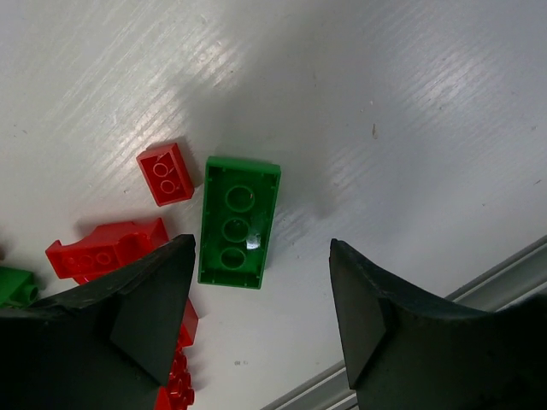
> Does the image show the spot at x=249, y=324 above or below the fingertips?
below
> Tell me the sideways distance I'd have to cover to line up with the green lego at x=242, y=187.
left by 0.8cm
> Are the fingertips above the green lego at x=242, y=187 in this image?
no
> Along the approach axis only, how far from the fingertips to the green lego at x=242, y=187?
1.7cm
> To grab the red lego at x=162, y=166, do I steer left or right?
left
